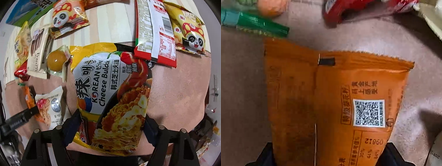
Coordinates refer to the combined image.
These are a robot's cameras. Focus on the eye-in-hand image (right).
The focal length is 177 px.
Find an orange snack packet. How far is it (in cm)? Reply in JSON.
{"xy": [328, 115], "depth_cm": 8.3}
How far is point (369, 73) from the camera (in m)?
0.077
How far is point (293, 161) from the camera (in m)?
0.092
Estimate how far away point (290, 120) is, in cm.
8.4
